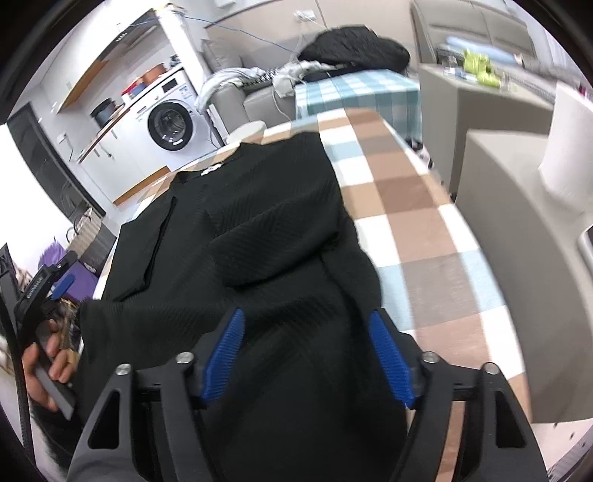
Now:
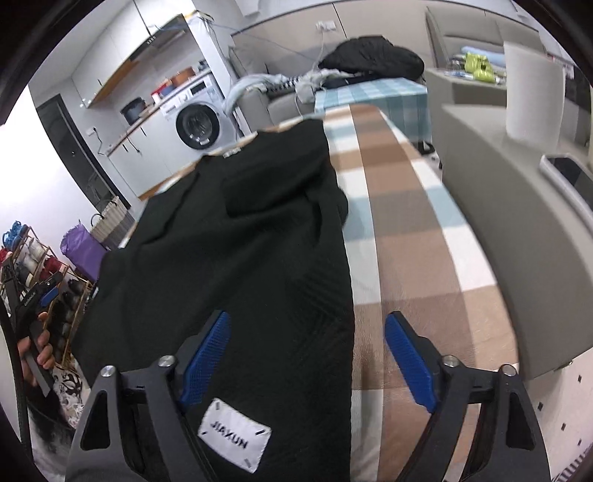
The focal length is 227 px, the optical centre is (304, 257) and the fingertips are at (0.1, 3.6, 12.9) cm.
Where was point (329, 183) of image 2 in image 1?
[351, 244]
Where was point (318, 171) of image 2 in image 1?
[335, 227]
